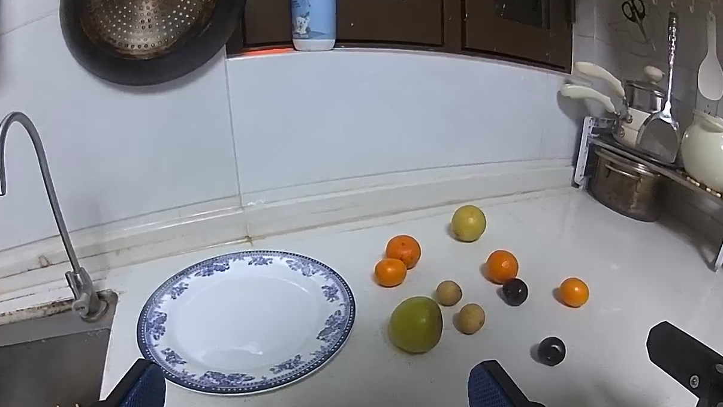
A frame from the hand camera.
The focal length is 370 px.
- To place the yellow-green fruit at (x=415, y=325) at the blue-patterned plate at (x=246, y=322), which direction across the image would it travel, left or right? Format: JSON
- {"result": "left"}
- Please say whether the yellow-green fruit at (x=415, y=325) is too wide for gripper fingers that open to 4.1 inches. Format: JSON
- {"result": false}
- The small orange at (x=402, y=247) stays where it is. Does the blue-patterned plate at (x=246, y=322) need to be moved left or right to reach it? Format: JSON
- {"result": "right"}
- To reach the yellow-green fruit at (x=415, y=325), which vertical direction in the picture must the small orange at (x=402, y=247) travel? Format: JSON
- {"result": "down"}
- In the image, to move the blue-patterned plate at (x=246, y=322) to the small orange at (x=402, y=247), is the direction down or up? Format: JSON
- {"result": "up"}
